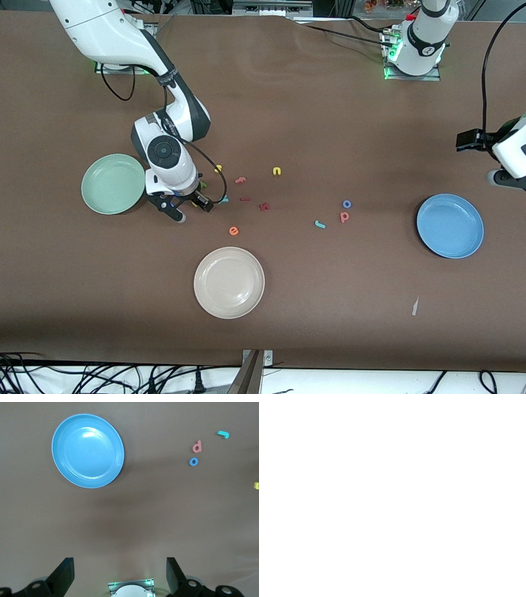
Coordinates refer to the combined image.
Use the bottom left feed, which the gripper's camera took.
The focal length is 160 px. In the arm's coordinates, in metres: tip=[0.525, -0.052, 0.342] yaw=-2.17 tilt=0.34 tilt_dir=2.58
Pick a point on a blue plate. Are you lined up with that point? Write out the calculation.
Blue plate: pixel (87, 451)
Going straight down, the gripper lands at: (125, 474)
Offset right in the picture ≈ -0.105 m
Offset up in the picture ≈ 0.070 m
Picture right, in the arm's axes = (cos(yaw), sin(yaw)) = (cos(-2.17), sin(-2.17)) = (-0.564, -0.826)
Picture up, in the arm's axes = (-sin(yaw), cos(yaw)) = (0.826, -0.564)
Move = offset right · picture right + offset up · picture up = -0.105 · (-0.564, -0.826) + 0.070 · (0.826, -0.564) = (0.117, 0.047) m
Target = tip + move = (0.525, -0.052) + (0.117, 0.047) = (0.642, -0.005) m
Length of the move = √(0.117² + 0.047²) = 0.126 m
Lined up (within 0.02 m)? 0.126 ≥ 0.02, so no
